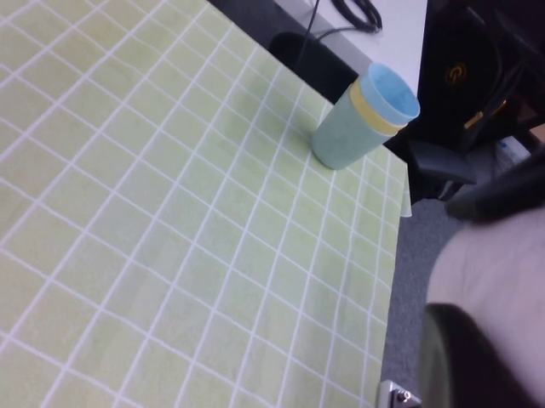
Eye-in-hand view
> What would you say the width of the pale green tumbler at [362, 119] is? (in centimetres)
6.7 cm
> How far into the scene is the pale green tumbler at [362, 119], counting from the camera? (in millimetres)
530 mm
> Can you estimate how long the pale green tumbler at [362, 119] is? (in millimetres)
123 mm
